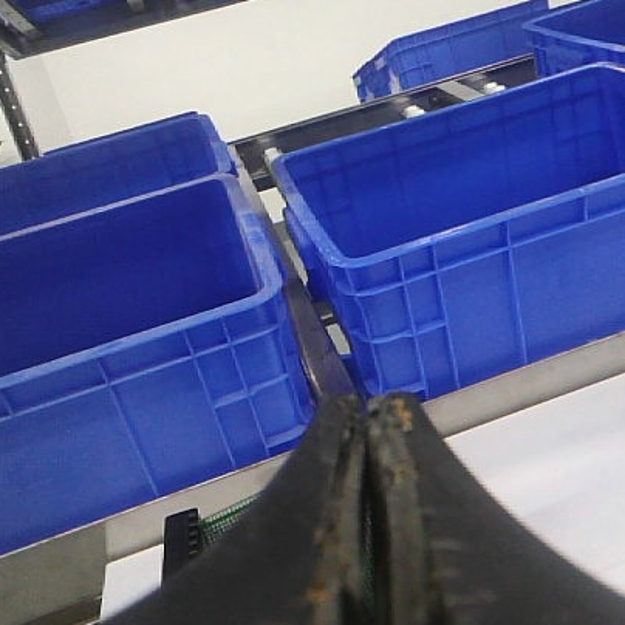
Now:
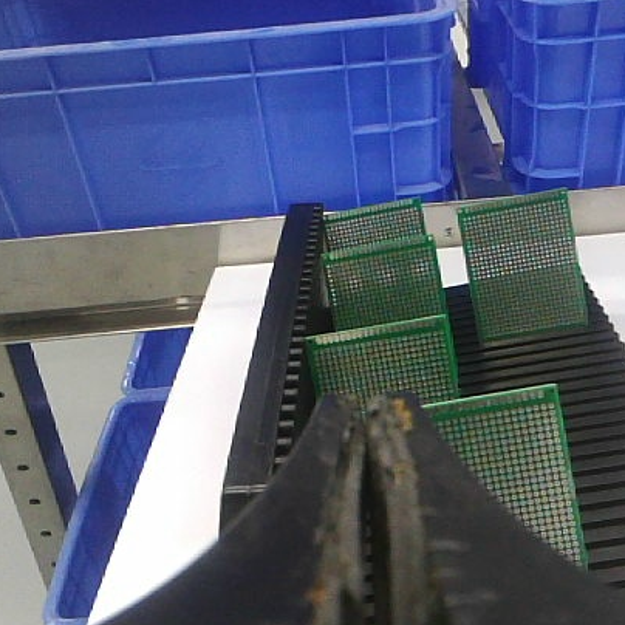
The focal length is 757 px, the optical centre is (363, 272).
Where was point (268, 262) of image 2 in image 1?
[157, 544]
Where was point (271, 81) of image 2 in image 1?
[126, 384]
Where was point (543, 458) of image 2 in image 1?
out of view
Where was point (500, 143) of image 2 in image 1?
[350, 357]
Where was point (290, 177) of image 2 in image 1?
[163, 459]
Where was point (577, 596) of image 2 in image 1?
on the gripper
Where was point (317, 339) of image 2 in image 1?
out of view
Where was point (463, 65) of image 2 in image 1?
[303, 281]
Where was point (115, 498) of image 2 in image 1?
out of view
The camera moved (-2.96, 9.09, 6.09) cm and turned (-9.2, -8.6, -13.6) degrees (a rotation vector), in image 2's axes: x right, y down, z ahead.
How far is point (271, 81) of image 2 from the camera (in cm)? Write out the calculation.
In image 1: (126, 384)
Lens distortion: small
Without the rotation = (126, 384) rotated by (9.2, 8.6, 13.6) degrees = (242, 218)
Shift in y = 218 - 81 = 137 px
Pixels from centre = 218 - 272 = -54 px
Depth = (focal length * move down - pixels from centre * move ahead) / shift = (757 * 9.09 - (-54) * 6.09) / 137 = (6881.13 - (-328.86)) / 137 = 7209.99 / 137 = 52.6 cm
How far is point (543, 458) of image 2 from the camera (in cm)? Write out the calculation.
In image 1: out of view, so can't triangulate
Depth by eye: about 25.9 cm
